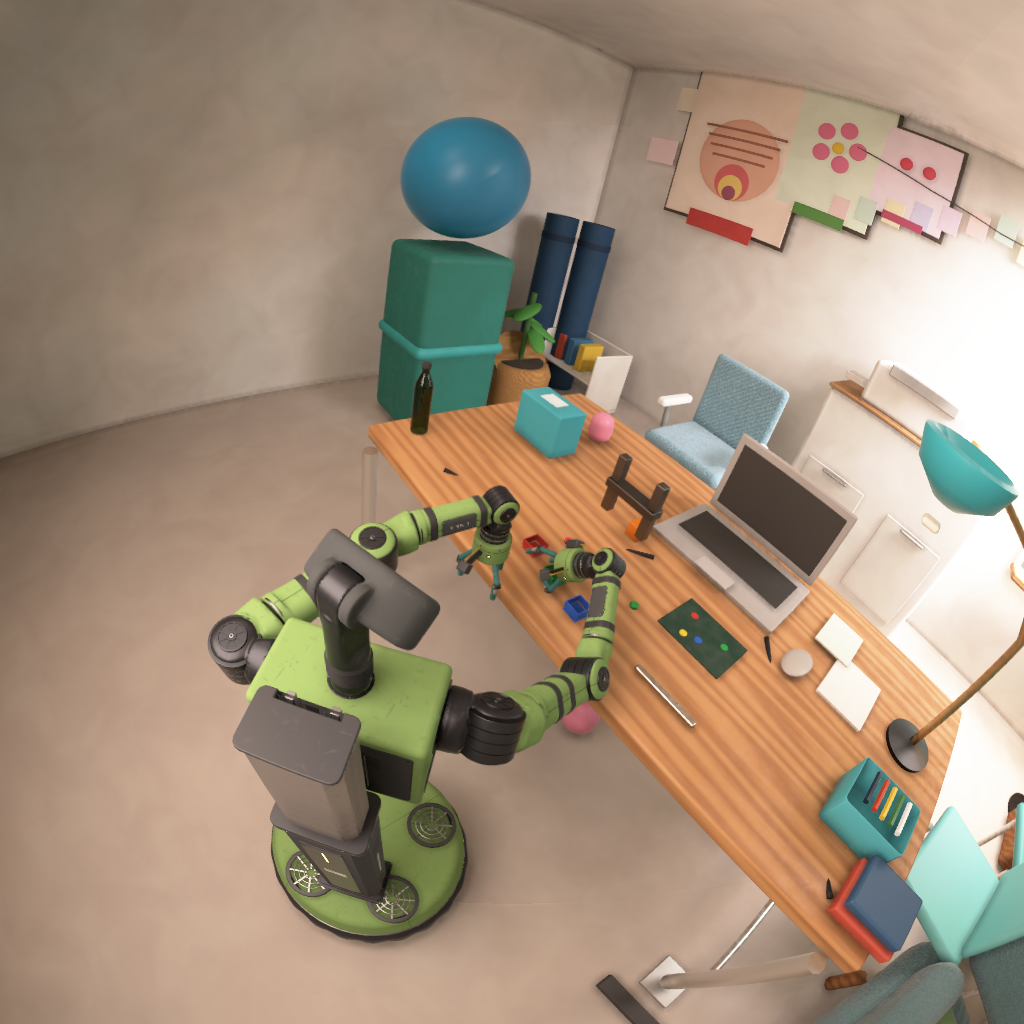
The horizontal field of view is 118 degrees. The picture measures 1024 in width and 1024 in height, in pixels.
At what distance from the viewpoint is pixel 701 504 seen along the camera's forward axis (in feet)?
5.544

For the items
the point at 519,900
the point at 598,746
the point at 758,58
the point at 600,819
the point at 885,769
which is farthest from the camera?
the point at 758,58

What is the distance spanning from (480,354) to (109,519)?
2361 millimetres

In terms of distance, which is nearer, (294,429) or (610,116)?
(294,429)

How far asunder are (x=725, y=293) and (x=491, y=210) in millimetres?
1938

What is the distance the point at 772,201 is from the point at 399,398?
9.570 ft

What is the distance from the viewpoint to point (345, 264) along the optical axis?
3027mm

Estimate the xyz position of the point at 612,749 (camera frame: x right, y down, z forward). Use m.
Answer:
(0.381, 0.900, 1.717)

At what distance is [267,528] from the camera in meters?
2.244

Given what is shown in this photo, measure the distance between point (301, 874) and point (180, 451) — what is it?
251.6 centimetres

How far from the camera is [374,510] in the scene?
5.929 ft

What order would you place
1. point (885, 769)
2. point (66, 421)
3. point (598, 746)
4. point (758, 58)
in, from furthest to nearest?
point (66, 421)
point (758, 58)
point (598, 746)
point (885, 769)

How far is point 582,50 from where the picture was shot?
2.732 m

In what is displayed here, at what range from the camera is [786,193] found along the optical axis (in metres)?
2.546

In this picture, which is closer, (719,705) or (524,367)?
(719,705)

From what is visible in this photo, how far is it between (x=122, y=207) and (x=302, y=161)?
115.2 centimetres

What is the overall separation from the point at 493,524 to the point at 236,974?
4.928ft

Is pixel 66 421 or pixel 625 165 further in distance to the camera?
pixel 625 165

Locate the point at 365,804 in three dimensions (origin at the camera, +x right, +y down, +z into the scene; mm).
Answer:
(-211, 420, 611)

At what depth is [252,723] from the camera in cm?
45.0

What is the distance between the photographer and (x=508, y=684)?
1.874m

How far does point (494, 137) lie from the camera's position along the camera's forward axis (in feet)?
6.861

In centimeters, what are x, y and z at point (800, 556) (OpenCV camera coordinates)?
(94.8, 14.6, 144.7)
